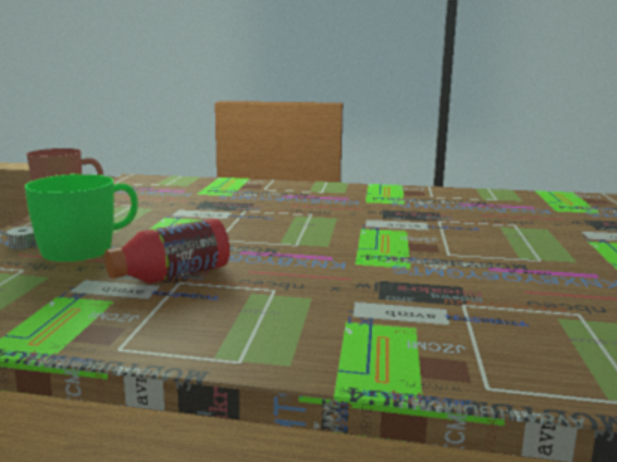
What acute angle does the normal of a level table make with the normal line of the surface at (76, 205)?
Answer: 88°.
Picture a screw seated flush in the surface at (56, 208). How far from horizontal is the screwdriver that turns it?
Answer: 2°.
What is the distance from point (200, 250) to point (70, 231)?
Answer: 6 in.
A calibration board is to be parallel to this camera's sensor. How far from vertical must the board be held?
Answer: 18°.
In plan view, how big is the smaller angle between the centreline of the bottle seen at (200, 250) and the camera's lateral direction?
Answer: 37°.
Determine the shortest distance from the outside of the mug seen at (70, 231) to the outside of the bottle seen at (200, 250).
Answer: 3 in.
